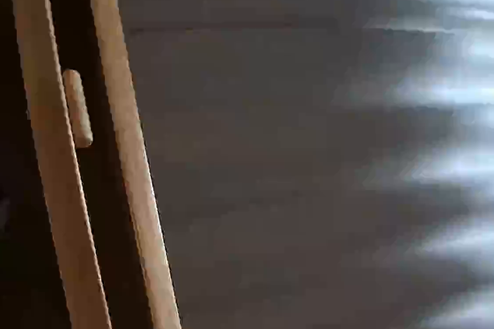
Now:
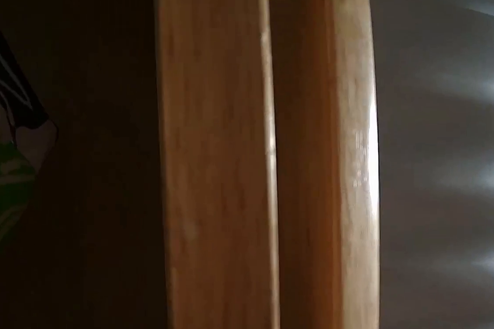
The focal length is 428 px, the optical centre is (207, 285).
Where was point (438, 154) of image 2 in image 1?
[357, 161]
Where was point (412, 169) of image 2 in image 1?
[336, 178]
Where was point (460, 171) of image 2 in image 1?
[384, 172]
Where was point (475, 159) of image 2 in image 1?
[392, 159]
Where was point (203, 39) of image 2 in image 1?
[51, 174]
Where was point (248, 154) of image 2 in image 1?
[75, 214]
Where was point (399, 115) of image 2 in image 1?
[316, 133]
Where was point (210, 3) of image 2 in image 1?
[52, 160]
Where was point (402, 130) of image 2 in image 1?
[320, 146]
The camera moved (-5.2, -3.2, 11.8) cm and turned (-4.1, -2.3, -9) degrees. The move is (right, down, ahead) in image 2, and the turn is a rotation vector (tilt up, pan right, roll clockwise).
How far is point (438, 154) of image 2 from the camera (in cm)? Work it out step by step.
In image 1: (357, 161)
Lens distortion: too large to triangulate
Depth ~ 103.3 cm
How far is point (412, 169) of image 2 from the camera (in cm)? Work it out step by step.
In image 1: (336, 178)
Lens distortion: too large to triangulate
Depth ~ 102.6 cm
